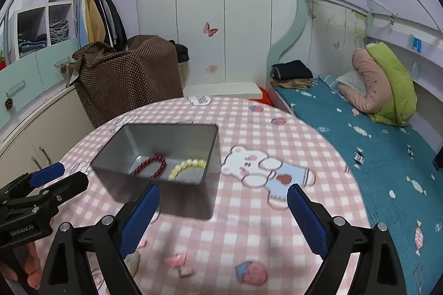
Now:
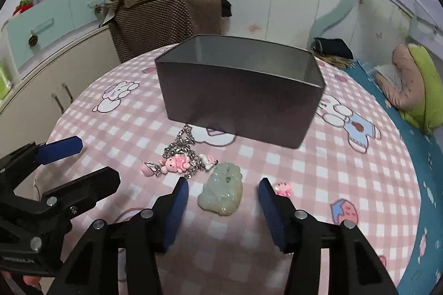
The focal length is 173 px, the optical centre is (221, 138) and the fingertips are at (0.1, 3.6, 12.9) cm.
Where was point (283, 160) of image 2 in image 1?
[194, 232]
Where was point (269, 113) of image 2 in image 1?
[176, 202]
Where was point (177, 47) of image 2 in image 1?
[111, 140]
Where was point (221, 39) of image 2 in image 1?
[149, 127]
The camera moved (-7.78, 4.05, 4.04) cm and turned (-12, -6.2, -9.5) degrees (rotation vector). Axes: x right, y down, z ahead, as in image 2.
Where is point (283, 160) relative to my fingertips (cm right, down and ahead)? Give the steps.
Same point in image 1: (194, 232)
Lens distortion: too large to triangulate
Depth ≈ 14.3 cm
Right of the camera ≈ 5.4 cm
Down from the camera ≈ 1.9 cm
From the fingertips = (right, down, depth) - fingertips = (5.4, 1.9, 14.3) - (0.1, 3.6, 12.9) = (5.3, -1.7, 1.4) cm
Between the fingers? no
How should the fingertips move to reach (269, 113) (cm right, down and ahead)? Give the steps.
Same point in image 1: (176, 202)
Lens distortion: too large to triangulate
Depth ≈ 13.2 cm
Right of the camera ≈ 3.8 cm
Down from the camera ≈ -2.0 cm
From the fingertips = (right, down, depth) - fingertips = (3.8, -2.0, 13.2) - (0.1, 3.6, 12.9) = (3.7, -5.6, 0.3) cm
Between the fingers? no
